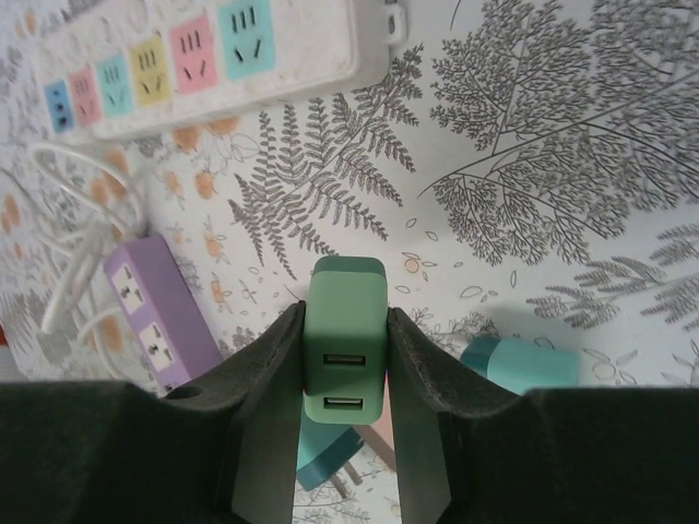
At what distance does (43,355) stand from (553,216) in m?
0.659

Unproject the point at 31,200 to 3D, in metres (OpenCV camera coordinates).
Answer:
(-0.356, -0.067, 0.473)

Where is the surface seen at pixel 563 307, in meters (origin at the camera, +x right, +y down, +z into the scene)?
(0.089, 0.020, 0.179)

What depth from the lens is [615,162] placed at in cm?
15.6

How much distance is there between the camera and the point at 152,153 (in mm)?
320

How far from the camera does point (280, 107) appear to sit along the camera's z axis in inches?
9.45

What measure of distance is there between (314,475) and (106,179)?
11.75 inches

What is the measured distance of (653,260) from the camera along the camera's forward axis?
0.157 meters

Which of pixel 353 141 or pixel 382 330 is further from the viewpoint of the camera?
pixel 353 141

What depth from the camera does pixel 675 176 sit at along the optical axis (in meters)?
0.147

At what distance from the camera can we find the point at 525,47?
0.537ft

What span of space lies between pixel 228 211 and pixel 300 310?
0.559 ft

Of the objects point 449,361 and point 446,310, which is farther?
point 446,310

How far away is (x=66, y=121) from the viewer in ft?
1.056

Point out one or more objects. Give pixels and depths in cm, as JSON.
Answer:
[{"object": "green plug", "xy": [346, 366], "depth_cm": 13.1}]

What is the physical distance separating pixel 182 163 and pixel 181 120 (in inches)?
2.11

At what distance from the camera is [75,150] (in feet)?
1.179

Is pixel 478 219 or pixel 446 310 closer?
pixel 478 219
